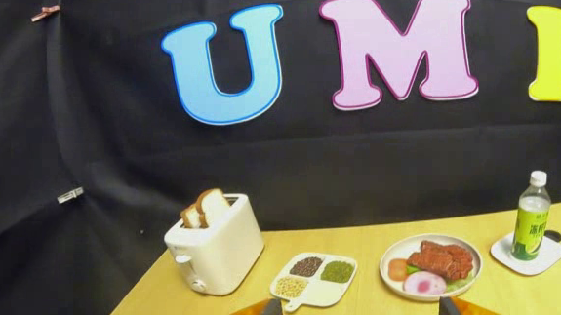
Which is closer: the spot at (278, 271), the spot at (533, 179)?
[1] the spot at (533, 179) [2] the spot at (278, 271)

1

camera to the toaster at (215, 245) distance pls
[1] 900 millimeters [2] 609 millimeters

2

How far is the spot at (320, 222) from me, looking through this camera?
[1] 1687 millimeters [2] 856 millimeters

2

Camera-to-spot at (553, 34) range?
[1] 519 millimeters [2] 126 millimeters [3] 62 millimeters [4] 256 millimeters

1

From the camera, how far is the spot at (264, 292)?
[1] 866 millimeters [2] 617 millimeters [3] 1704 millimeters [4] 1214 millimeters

2

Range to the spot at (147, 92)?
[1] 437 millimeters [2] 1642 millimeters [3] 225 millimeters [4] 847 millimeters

4

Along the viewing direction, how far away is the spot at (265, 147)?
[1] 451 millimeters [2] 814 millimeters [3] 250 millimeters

2

